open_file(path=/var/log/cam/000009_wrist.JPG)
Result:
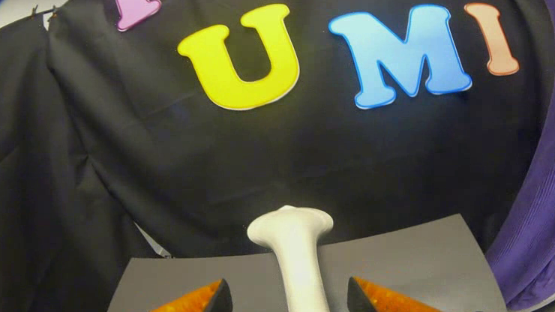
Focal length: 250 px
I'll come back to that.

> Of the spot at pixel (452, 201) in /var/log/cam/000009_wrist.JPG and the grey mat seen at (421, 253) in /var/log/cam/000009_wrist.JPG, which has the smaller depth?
The grey mat seen at (421, 253) in /var/log/cam/000009_wrist.JPG
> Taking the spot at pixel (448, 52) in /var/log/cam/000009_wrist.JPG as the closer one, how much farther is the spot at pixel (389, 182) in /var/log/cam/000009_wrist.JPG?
21.0 centimetres
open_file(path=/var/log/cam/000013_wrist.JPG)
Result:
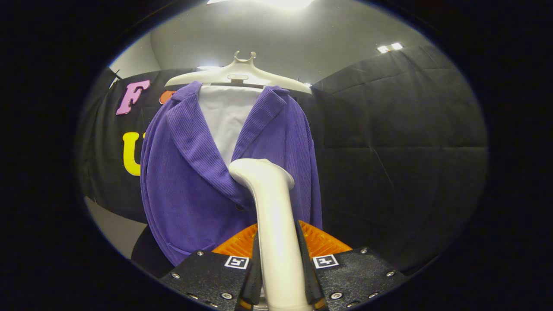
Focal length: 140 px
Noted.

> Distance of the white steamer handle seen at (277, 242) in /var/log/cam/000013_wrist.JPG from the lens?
8.7 centimetres
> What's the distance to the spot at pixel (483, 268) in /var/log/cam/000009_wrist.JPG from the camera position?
16.1 centimetres
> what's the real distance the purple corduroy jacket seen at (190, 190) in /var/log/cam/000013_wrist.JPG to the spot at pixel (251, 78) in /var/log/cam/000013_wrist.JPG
29.4 centimetres
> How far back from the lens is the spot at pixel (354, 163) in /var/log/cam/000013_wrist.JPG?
62.0 centimetres
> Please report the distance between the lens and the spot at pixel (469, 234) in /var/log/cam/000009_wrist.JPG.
20.9 centimetres
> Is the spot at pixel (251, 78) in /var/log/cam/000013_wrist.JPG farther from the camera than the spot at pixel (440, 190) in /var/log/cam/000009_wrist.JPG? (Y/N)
N
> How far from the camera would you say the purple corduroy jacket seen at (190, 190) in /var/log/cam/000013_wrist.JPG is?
19.6 centimetres
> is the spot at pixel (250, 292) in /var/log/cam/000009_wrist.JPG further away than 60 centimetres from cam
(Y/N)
N
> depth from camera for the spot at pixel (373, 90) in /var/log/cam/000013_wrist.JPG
49.5 centimetres
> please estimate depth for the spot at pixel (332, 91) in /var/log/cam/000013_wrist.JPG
73.7 centimetres
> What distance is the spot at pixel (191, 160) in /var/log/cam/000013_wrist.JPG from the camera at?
18.1 centimetres
